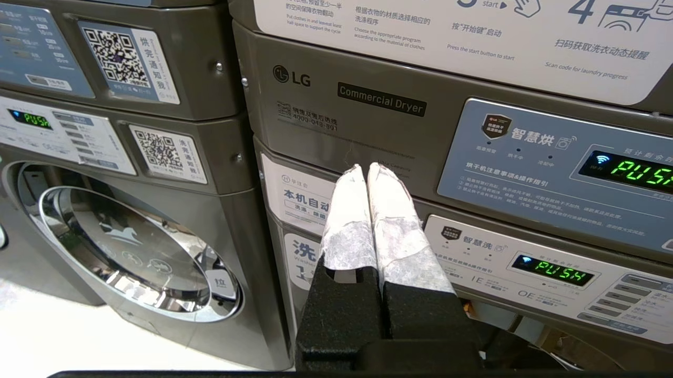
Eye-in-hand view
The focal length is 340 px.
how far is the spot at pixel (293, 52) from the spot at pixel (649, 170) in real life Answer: 28.3cm
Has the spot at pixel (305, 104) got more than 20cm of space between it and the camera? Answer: yes
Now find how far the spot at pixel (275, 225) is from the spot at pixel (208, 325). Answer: 60.3cm
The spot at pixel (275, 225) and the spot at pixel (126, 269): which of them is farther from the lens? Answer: the spot at pixel (126, 269)
